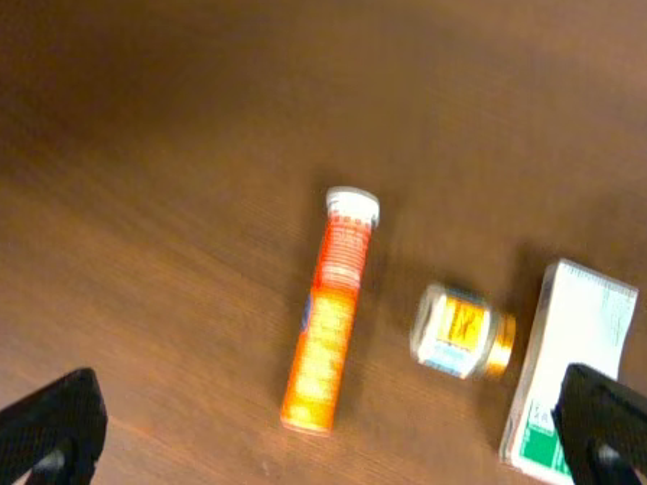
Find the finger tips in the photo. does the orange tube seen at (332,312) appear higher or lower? higher
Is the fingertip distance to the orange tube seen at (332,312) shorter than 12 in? yes
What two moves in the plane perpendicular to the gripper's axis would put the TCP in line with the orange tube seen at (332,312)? left: 0.1 in / down: 3.5 in
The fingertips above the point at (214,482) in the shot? yes
